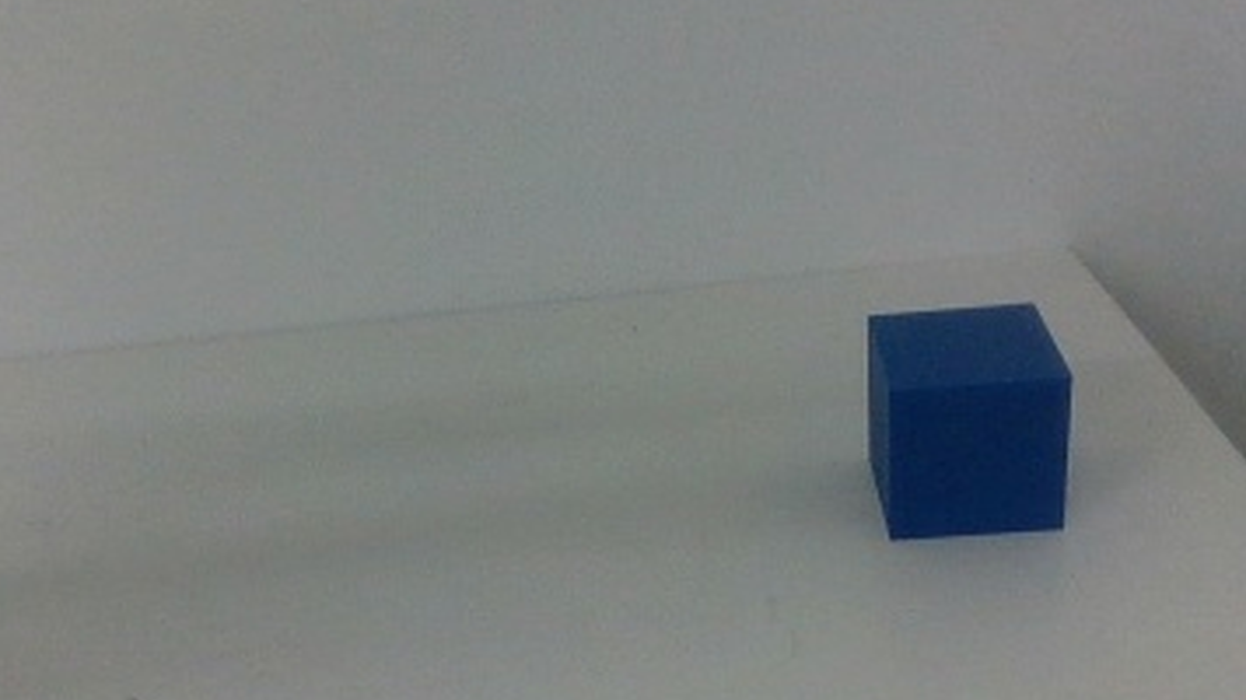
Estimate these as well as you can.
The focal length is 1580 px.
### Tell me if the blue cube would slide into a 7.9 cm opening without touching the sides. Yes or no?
Yes.

